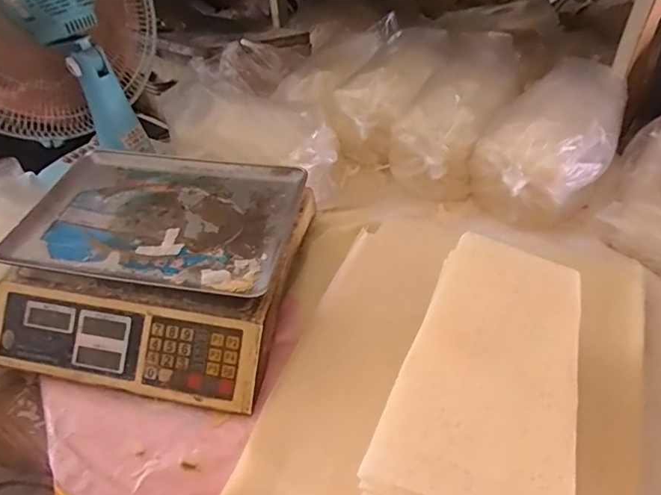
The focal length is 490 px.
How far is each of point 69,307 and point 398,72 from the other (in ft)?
2.003

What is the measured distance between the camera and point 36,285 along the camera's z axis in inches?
22.86

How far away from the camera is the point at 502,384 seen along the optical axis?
1.188 ft

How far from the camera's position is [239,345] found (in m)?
0.527

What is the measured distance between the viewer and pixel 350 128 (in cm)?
85.7

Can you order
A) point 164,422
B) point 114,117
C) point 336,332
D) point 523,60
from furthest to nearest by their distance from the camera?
point 523,60 > point 114,117 > point 336,332 > point 164,422

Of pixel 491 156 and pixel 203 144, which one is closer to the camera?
pixel 491 156

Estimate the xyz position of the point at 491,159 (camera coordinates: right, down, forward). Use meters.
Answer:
(0.217, -0.119, 0.662)

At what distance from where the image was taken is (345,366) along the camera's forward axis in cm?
55.5

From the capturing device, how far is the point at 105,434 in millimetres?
514

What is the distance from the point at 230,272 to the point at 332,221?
0.237 meters

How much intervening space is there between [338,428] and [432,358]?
0.170 m

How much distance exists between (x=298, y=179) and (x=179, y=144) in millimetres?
254

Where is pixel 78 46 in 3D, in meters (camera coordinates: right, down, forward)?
(-0.407, -0.324, 0.776)

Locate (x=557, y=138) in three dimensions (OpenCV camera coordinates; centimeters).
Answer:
(29.7, -14.3, 64.6)

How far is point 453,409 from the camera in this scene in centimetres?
34.8

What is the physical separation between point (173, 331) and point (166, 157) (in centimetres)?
29.4

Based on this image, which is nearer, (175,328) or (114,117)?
(175,328)

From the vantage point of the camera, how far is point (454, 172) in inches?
28.77

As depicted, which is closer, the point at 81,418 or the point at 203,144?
the point at 81,418

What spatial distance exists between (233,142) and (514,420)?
23.18 inches

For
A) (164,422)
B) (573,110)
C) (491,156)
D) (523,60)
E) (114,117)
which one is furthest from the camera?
(523,60)

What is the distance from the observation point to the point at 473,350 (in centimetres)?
38.6
